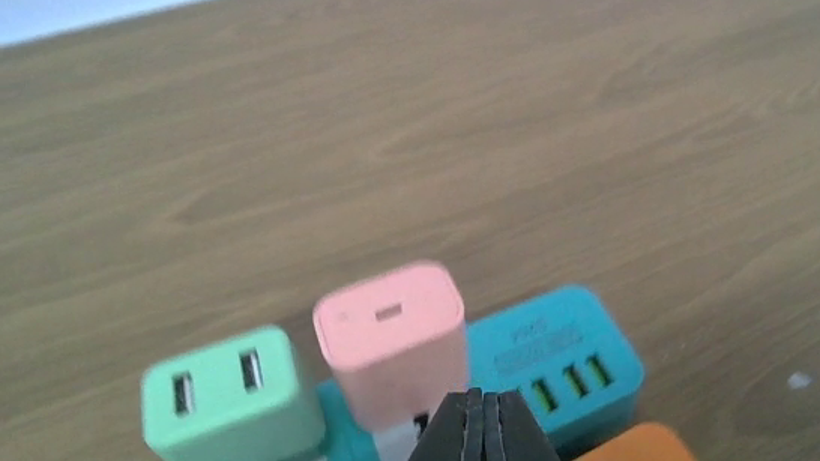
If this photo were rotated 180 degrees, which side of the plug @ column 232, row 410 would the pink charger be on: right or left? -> Left.
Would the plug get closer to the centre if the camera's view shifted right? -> No.
